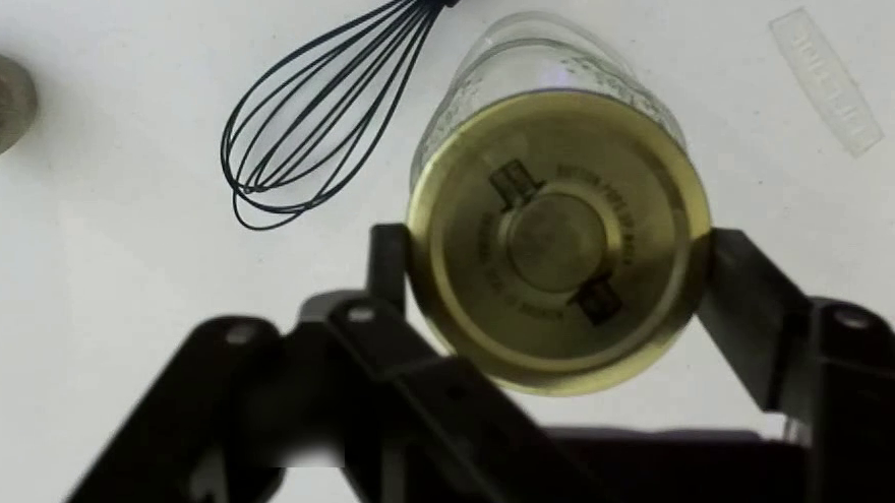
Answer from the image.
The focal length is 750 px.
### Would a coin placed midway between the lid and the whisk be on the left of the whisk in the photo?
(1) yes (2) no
2

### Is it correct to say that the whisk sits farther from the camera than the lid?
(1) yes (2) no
1

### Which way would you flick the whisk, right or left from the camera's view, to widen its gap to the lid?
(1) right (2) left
2

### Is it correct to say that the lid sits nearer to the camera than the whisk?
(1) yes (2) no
1

